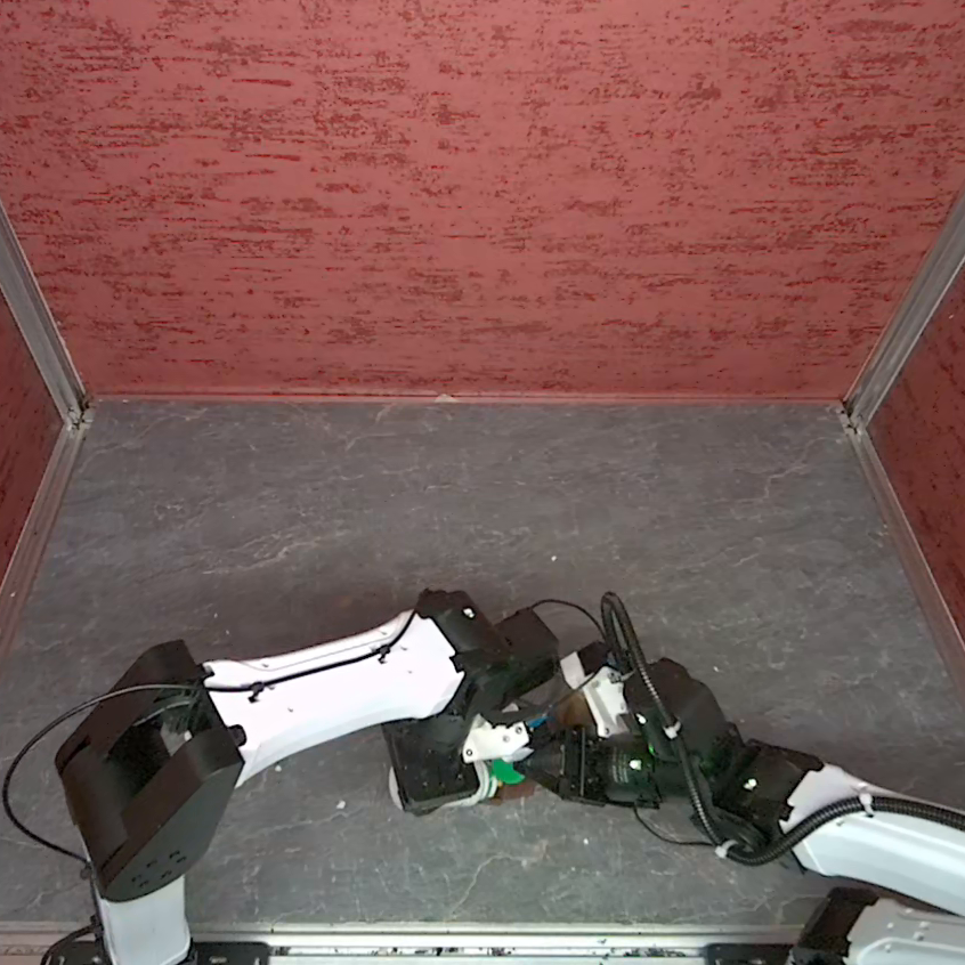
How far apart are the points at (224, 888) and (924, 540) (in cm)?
99.1
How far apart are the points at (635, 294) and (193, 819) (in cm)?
88.9
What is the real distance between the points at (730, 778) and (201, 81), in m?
0.863
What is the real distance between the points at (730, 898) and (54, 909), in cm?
66.2
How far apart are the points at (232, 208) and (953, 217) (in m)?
0.885
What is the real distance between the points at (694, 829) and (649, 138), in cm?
75.7
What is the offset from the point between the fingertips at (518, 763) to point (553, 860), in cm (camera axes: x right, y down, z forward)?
3.7, 10.3, 1.3
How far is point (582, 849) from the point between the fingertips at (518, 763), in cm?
11.8
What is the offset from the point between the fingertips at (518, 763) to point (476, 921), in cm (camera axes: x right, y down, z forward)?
-4.3, 14.5, -2.2
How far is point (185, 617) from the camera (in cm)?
101.5
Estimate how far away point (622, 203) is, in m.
1.006
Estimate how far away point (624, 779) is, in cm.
72.3
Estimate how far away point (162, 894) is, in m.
0.569
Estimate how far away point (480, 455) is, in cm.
117.3
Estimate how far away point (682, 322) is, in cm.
115.3
